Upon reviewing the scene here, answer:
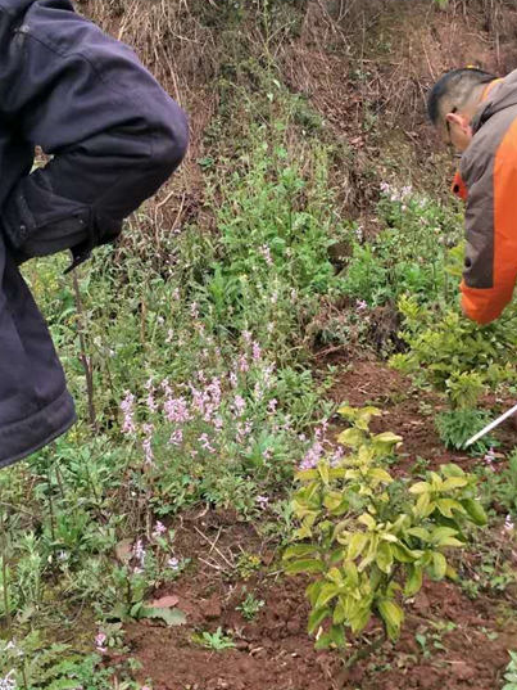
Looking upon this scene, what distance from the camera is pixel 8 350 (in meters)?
1.69

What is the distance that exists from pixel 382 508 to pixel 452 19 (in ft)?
18.8

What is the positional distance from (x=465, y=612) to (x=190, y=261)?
9.79 feet

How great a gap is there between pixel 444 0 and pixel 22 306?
254 inches

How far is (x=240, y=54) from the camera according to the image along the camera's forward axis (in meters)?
6.45

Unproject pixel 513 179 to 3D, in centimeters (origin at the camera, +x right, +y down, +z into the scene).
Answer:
(89, -58, 298)

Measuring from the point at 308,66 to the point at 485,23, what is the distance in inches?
68.2

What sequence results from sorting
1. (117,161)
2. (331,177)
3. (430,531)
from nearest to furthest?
(117,161) < (430,531) < (331,177)

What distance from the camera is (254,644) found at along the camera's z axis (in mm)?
3043

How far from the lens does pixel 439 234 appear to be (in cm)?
564

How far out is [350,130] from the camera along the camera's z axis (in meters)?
6.57

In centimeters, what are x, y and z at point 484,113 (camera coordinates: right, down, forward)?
(85, -87, 322)

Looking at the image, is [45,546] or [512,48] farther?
[512,48]

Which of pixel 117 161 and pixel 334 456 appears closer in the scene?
pixel 117 161

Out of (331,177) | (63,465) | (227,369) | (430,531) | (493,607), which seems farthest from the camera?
(331,177)

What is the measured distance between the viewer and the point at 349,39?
698 centimetres

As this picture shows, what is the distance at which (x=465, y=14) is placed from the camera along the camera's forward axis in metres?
7.20

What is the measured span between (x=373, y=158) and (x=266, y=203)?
135 centimetres

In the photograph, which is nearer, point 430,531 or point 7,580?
point 430,531

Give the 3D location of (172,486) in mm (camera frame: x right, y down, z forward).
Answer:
(-368, 600, 3669)

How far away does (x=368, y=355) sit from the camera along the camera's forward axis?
491cm

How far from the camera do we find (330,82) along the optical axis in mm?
6741

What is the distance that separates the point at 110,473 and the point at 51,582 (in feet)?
1.78
